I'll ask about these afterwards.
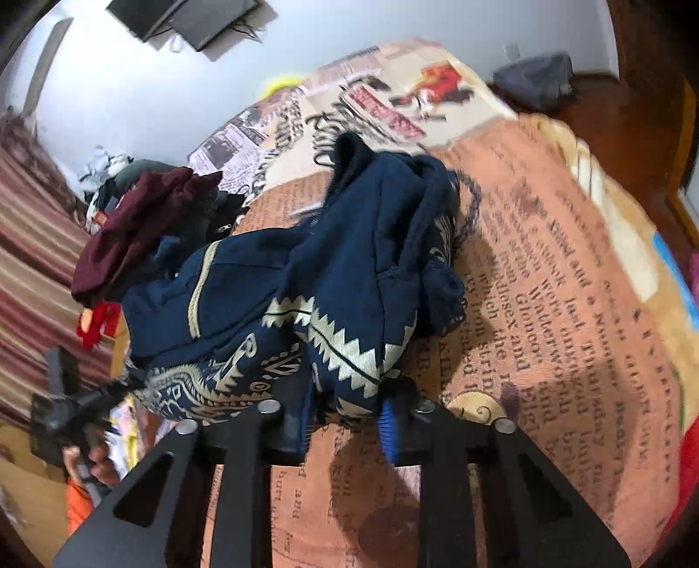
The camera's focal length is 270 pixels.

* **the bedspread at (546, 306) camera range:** 10.1 centimeters.
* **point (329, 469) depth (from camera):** 10.9 centimeters.
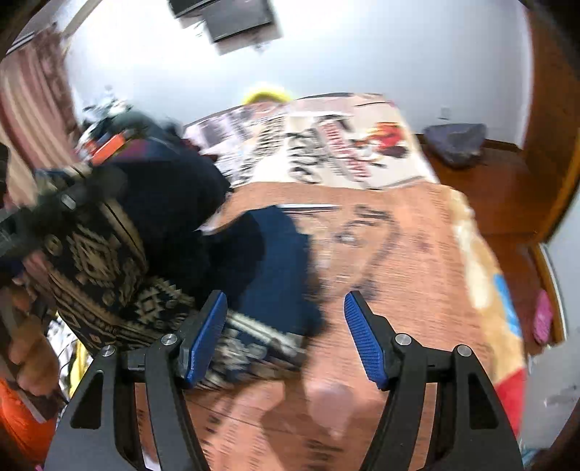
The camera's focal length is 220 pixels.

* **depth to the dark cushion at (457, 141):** 91.3 centimeters.
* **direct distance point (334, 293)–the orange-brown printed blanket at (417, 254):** 10.7 centimeters.
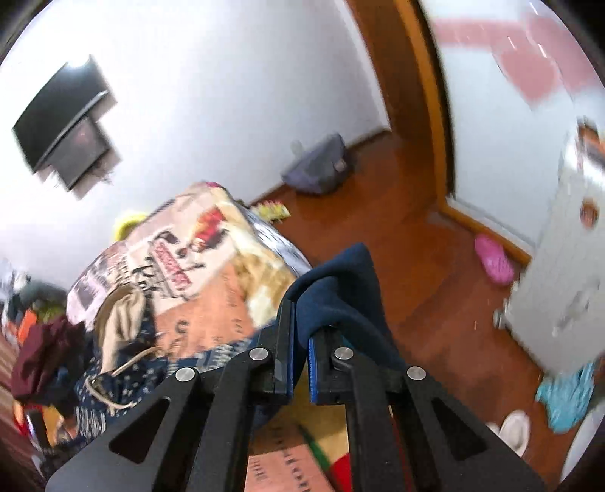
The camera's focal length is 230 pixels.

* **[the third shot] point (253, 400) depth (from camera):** 6.7 centimeters.
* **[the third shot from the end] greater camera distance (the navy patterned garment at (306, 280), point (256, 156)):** Point (256, 156).
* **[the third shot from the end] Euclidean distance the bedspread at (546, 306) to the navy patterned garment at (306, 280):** 11.4 centimeters.
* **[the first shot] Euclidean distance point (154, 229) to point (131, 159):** 166.5 centimeters.
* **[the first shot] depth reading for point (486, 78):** 93.2 centimeters.
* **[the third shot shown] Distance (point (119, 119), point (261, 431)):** 152.6 centimeters.
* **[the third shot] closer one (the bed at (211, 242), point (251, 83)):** The bed at (211, 242).
